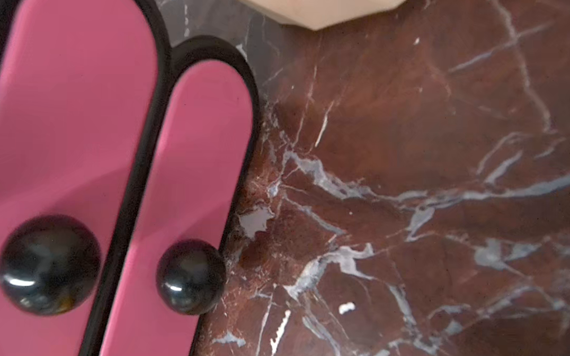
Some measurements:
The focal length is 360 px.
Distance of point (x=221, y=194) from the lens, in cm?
16.7
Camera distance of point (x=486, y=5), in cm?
14.4
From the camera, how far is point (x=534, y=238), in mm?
120
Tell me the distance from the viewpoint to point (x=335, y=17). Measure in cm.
16.3
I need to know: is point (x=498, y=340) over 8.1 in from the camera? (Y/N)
N
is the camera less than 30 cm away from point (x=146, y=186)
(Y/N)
Y
